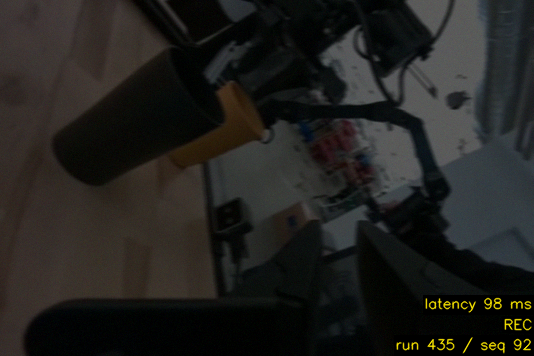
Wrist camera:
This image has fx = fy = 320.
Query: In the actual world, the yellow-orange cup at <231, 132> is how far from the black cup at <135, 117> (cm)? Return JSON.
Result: {"result_cm": 17}
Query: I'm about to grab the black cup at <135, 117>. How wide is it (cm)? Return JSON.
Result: {"result_cm": 6}
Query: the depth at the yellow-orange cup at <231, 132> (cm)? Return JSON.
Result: {"result_cm": 42}
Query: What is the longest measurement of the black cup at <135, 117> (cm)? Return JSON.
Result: {"result_cm": 15}
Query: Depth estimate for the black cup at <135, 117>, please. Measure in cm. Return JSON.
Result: {"result_cm": 26}
